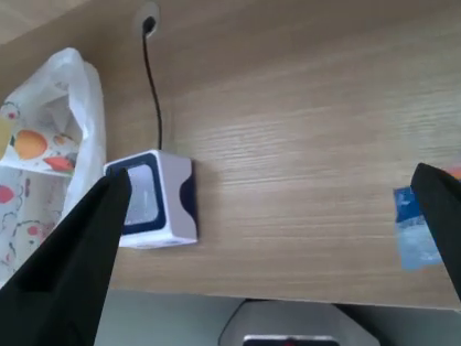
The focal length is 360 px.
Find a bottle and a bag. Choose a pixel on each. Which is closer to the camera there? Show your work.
Bottle: at (6, 144), depth ≈ 46.8 cm
Bag: at (55, 104), depth ≈ 57.2 cm
Compare the depths: 46.8 < 57.2
Closer to the camera: bottle
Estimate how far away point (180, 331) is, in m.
1.320
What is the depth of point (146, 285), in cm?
48.7
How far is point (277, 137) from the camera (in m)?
0.416
